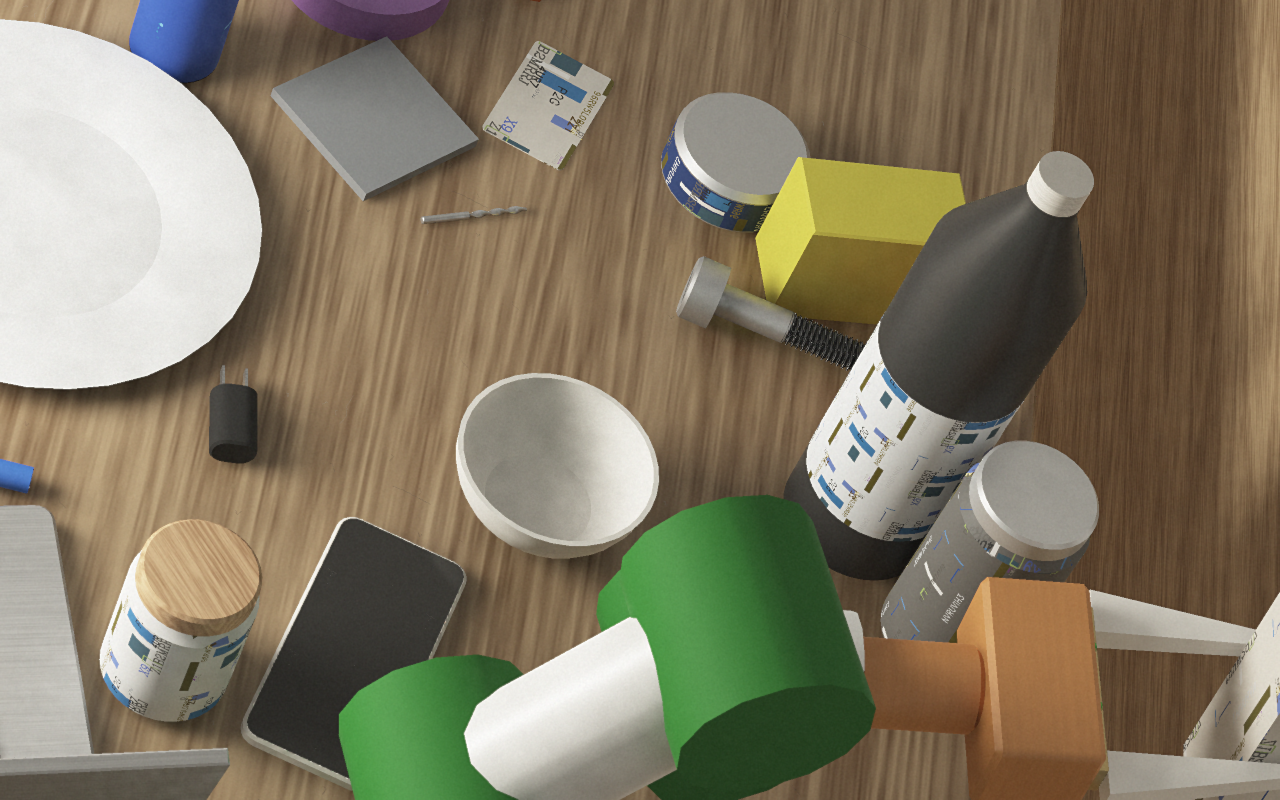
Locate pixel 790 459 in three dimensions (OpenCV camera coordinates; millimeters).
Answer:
(86, 34, 2173)

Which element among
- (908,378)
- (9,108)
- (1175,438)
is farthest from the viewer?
(1175,438)

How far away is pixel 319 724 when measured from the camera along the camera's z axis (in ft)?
6.442

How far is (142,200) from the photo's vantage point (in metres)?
2.135

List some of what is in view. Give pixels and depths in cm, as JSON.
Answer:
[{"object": "bolt", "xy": [759, 315], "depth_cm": 219.4}, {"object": "card", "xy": [548, 105], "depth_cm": 227.5}]

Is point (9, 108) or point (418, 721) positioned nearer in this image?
point (418, 721)

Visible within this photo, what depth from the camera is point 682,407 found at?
85.47 inches

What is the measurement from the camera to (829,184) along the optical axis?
7.204 feet

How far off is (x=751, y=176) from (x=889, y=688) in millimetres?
452

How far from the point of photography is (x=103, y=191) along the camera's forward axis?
2.131m

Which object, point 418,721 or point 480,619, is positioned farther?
point 480,619

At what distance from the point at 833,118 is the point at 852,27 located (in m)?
0.081

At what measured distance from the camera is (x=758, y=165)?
7.383ft

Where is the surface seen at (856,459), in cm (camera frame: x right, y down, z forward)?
(11.7, 3.2, 207.1)

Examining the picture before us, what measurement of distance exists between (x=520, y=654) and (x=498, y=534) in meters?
0.065

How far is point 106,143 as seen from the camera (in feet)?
7.058

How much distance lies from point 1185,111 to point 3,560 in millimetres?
1042

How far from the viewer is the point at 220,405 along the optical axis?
2.051 meters
